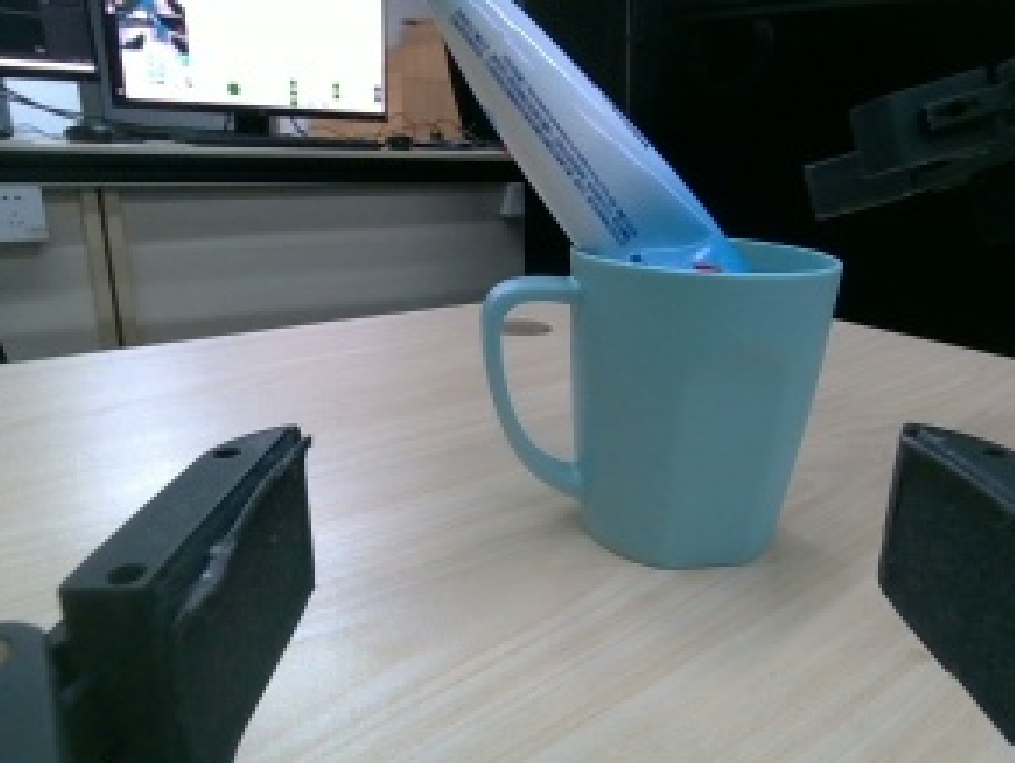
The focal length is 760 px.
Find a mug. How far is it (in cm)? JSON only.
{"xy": [698, 341], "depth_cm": 22.5}
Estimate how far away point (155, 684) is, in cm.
6.3
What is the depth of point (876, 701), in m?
0.198
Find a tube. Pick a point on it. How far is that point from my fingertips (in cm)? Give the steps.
Where the fingertips would meet: pixel (587, 471), depth ≈ 11.4 cm
Tube: pixel (631, 218), depth ≈ 25.2 cm
Forward = object depth - fingertip depth = 25.2 - 11.4 = 13.8 cm
Right of the fingertips ≈ 2.7 cm
Down from the fingertips ≈ -7.5 cm
Straight-line distance = sqrt(forward^2 + right^2 + down^2) = sqrt(13.8^2 + 2.7^2 + (-7.5)^2) = 15.9 cm
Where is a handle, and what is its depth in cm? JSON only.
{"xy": [523, 288], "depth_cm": 24.7}
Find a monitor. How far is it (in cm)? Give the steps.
Location: (246, 61)
Opposite edges: (106, 66), (386, 66)
Size in pixels = 386 - 106 = 280 px
Actual size ≈ 58.7 cm
Depth = focal length * actual size / size in pixels = 760 * 58.7 / 280 = 159.3 cm
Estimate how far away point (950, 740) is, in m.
0.186
